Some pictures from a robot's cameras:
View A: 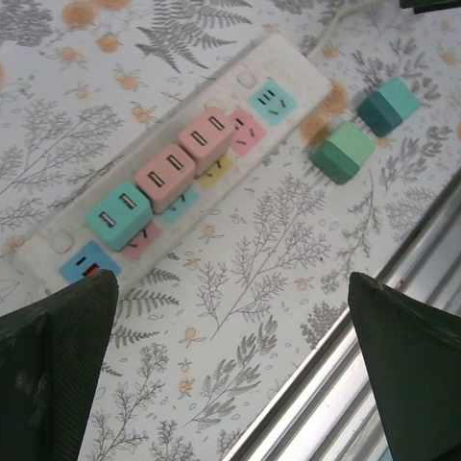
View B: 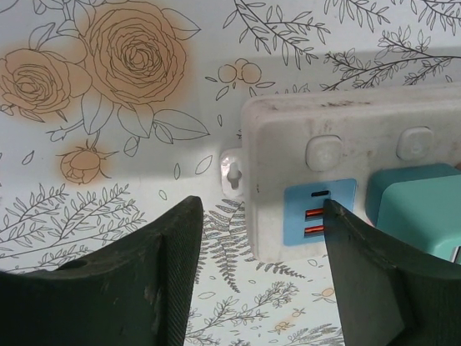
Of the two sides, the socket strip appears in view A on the left.
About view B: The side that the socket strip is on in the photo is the right.
